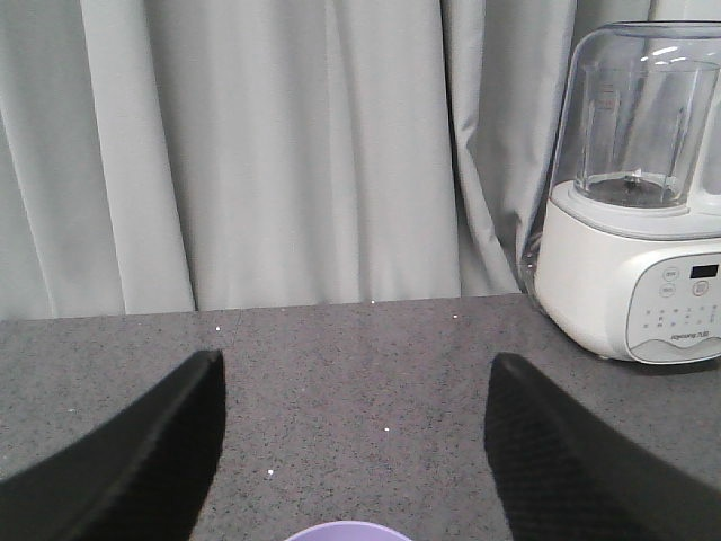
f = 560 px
- farthest of the surface at (521, 388) and the surface at (572, 479): surface at (521, 388)
- deeper object, the surface at (103, 79) vs the surface at (681, 484): surface at (103, 79)
- the surface at (19, 490) depth estimate (centimetres): 6.7
- the surface at (681, 227) depth (centimetres): 58.5
- Euclidean the surface at (681, 484)–the surface at (572, 479) (centimetres): 1.4
- direct distance the surface at (681, 227)–the surface at (224, 422) (centimetres): 59.3
